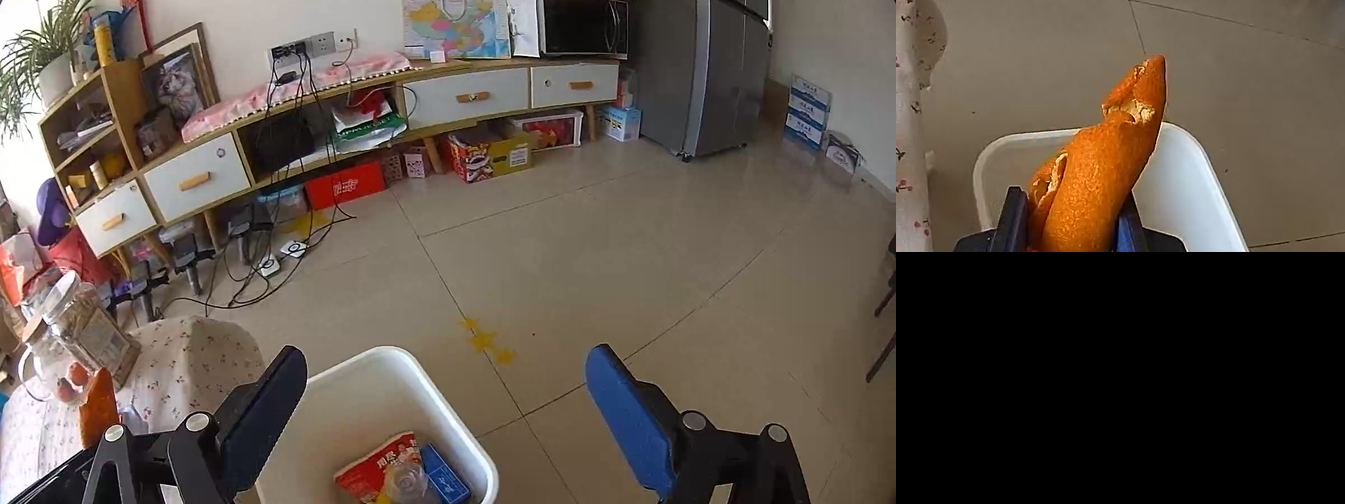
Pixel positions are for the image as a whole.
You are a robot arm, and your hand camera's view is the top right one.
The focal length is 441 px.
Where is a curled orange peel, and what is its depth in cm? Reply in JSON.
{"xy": [1092, 186], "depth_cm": 10.4}
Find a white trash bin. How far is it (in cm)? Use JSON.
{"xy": [1192, 179], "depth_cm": 41.2}
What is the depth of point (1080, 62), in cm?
82.0
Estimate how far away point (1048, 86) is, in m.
0.764
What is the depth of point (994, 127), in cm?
67.9
